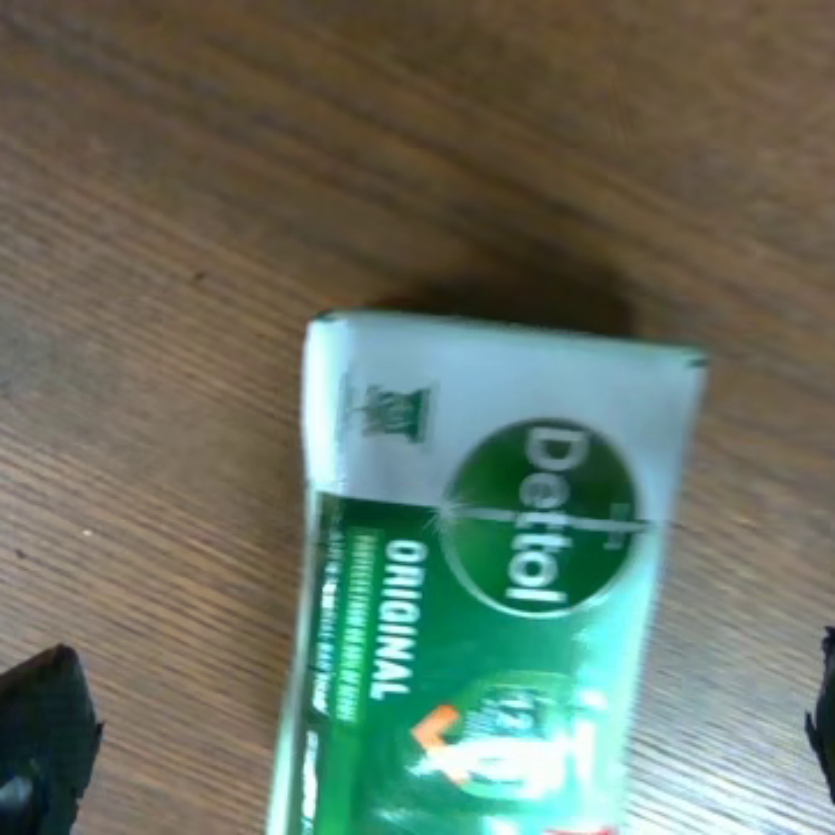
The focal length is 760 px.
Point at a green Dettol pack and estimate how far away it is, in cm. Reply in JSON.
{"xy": [497, 432], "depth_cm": 10.4}
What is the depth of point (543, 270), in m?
0.132
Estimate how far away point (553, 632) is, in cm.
10.7
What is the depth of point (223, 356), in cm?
13.1
